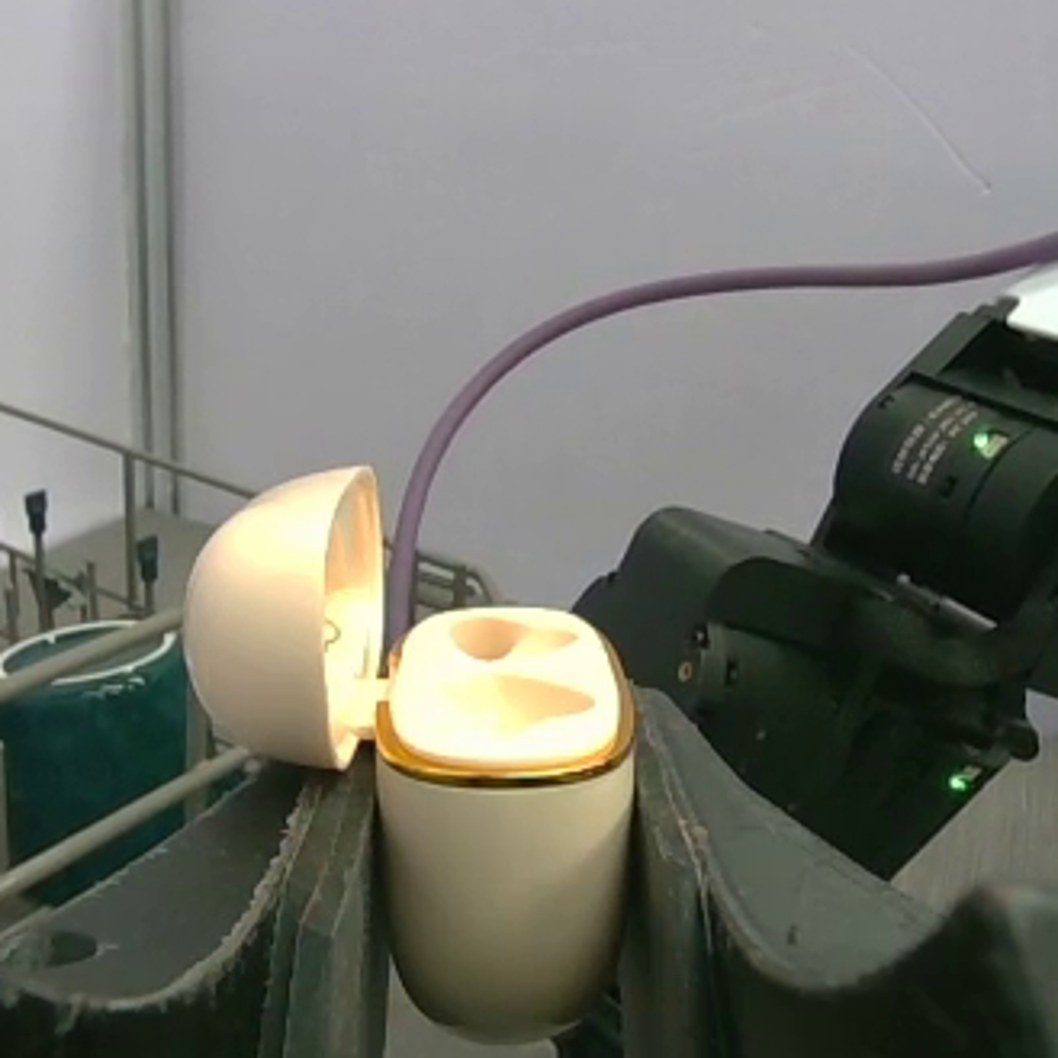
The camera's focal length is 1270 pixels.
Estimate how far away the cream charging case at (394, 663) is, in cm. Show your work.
True size ≈ 5.1 cm
Edges: (270, 492), (613, 963)
Size in pixels = √((613 - 270)² + (963 - 492)²) = 583 px
Depth = focal length · true size / size in pixels = 1270 · 5.1 / 583 = 11.1 cm
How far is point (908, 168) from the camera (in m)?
0.724
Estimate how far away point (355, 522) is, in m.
0.119
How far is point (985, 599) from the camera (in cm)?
30.5
